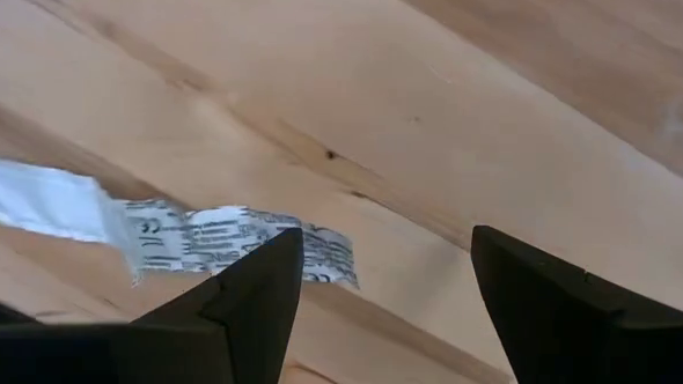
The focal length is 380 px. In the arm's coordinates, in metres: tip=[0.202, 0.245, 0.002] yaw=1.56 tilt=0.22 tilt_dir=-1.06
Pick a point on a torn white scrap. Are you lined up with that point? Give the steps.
Torn white scrap: at (45, 200)
Where the gripper would land: (397, 220)
Gap right in the image ≈ -0.126 m
Gap up in the image ≈ -0.003 m
Image right, in the arm's axes = (cos(yaw), sin(yaw)) = (cos(1.56), sin(1.56)) = (0.011, 1.000)
Image up, in the arm's axes = (-sin(yaw), cos(yaw)) = (-1.000, 0.011)
Move = gap right · image right + gap up · image up = -0.126 · (0.011, 1.000) + (-0.003) · (-1.000, 0.011) = (0.002, -0.126) m
Goal = tip + move = (0.202, 0.245) + (0.002, -0.126) = (0.204, 0.119) m
Distance to move = √(0.002² + (-0.126)²) = 0.126 m
Lined up (within 0.02 m)? 0.126 ≥ 0.02, so no
